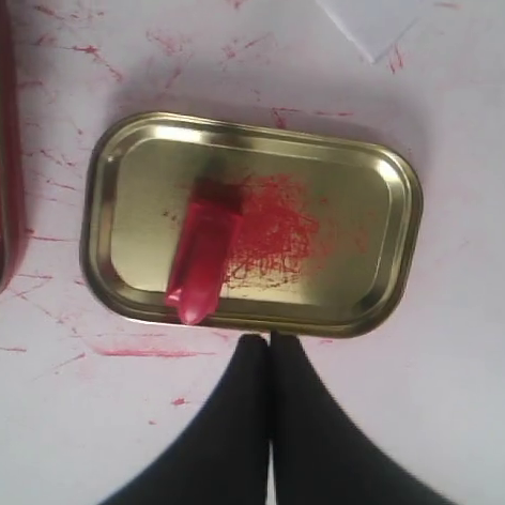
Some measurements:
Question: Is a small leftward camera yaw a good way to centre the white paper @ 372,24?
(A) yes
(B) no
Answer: B

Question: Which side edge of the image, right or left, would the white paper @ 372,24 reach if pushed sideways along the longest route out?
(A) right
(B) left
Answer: B

